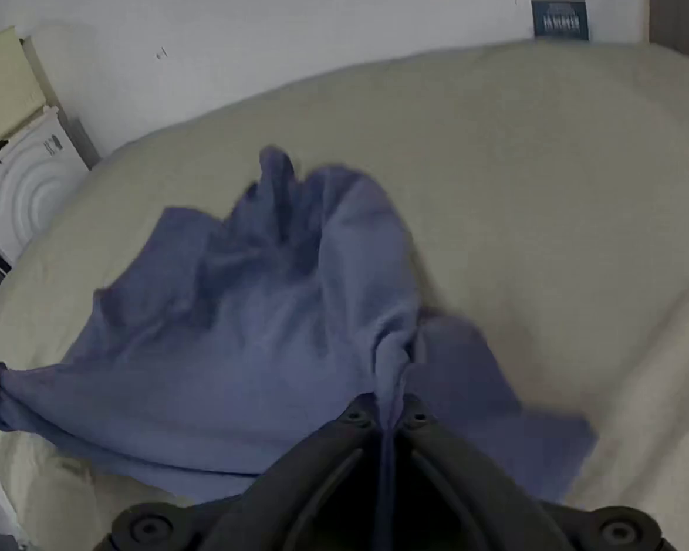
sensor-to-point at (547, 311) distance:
19.6 cm.
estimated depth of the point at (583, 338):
17.3 cm.
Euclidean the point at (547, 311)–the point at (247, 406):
21.8 cm.
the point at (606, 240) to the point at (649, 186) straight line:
10.0 cm.
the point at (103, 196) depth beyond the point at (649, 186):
52.3 cm.
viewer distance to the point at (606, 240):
20.7 cm.
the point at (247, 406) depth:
22.1 cm.
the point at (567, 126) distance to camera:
31.8 cm.
